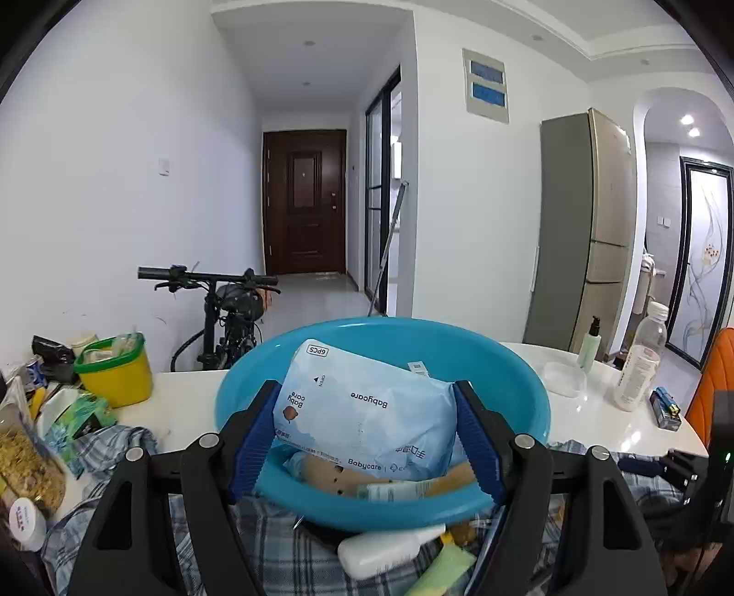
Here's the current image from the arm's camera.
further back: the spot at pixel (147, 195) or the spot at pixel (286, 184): spot at pixel (286, 184)
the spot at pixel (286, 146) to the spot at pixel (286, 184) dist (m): 0.57
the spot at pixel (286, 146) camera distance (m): 3.33
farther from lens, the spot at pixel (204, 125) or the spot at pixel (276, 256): spot at pixel (276, 256)
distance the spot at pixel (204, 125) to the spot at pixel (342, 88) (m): 1.94
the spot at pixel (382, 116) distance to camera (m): 2.08
